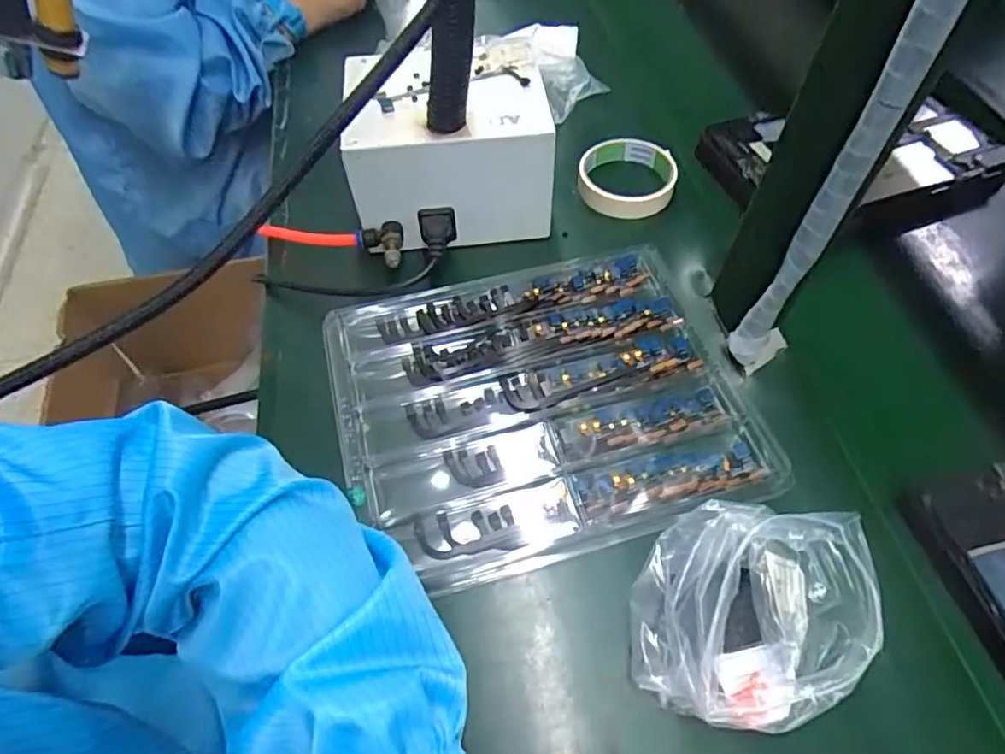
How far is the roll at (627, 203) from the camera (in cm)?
53.7
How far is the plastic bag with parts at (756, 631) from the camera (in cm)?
30.5
